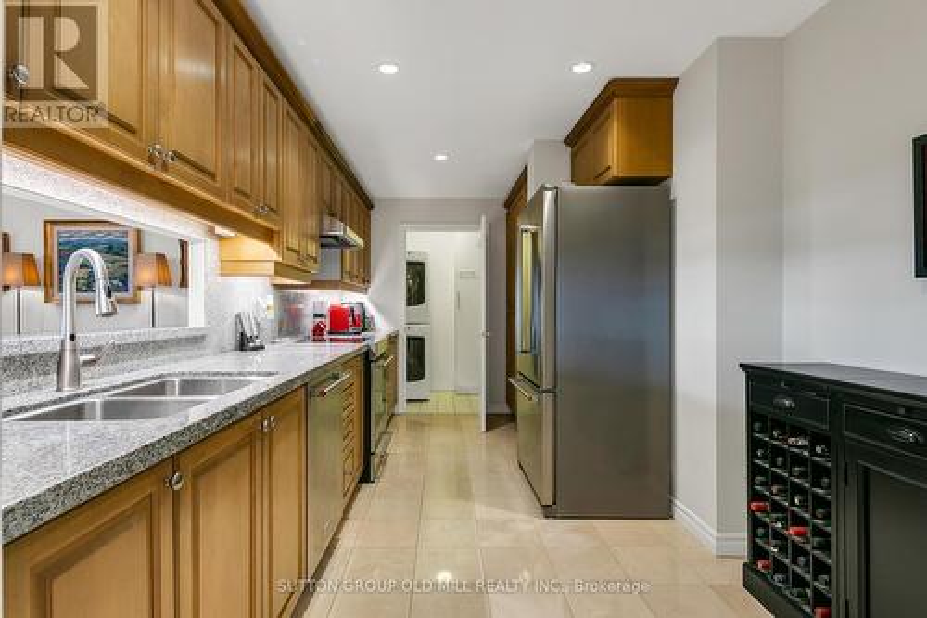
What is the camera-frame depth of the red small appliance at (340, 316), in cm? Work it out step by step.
Edge pixels: (339, 303), (339, 334)
True size across the line of sight ≈ 26.9 cm
Size in pixels = 334 - 303 = 31 px
Focal length ≈ 560 px
Depth = focal length × true size / size in pixels = 560 × 26.9 / 31 = 485.9 cm
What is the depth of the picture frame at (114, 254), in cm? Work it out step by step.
Edge pixels: (44, 249), (140, 249)
True size across the line of sight ≈ 33.5 cm
Size in pixels = 140 - 44 = 96 px
Depth = focal length × true size / size in pixels = 560 × 33.5 / 96 = 195.4 cm
